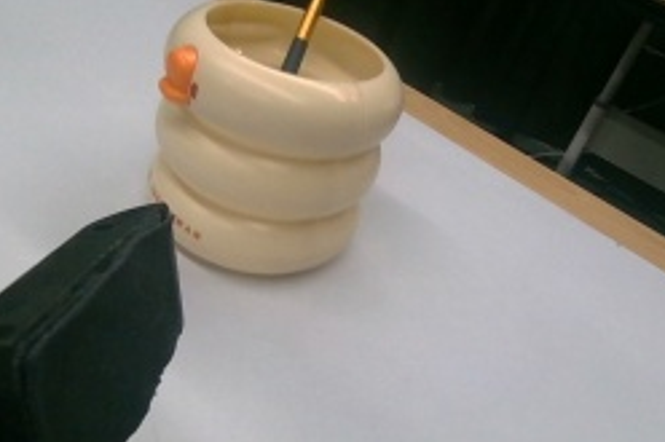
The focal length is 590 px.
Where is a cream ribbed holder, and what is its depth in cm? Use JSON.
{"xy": [272, 137], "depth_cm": 22.2}
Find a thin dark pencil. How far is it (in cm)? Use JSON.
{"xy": [309, 20], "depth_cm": 28.2}
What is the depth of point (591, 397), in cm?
27.8
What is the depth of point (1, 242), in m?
0.236
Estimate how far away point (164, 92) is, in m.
0.224
